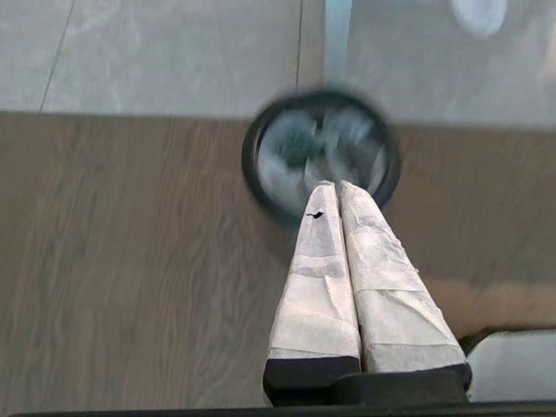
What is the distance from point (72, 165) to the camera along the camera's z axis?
89.5cm

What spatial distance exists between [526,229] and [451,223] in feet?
0.528

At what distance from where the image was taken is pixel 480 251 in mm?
760

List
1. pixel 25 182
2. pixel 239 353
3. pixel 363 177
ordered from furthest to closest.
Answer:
pixel 25 182 > pixel 239 353 > pixel 363 177

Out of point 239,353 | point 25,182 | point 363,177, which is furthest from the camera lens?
point 25,182

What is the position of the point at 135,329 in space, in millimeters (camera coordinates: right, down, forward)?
(-284, 242, 767)

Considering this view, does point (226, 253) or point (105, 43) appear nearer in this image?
point (226, 253)

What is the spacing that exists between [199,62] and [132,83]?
0.563 ft

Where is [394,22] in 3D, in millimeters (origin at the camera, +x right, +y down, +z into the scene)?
(300, -478, 951)

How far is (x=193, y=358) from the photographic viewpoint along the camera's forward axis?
2.429ft

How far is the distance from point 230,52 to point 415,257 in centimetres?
67.6

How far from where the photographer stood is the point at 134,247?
821 millimetres

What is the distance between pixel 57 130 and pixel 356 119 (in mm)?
754

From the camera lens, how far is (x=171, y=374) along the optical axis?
734mm

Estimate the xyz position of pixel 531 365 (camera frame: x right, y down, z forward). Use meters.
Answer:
(0.330, 0.204, 0.460)

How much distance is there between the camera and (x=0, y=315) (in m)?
0.800

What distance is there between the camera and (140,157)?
88.9 centimetres

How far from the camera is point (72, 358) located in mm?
760

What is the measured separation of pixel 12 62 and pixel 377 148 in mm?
999

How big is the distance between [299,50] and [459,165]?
48.7 cm

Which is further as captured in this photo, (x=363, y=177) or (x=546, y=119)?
(x=546, y=119)

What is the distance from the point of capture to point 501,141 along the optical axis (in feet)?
2.727

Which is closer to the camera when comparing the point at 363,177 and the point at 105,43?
the point at 363,177
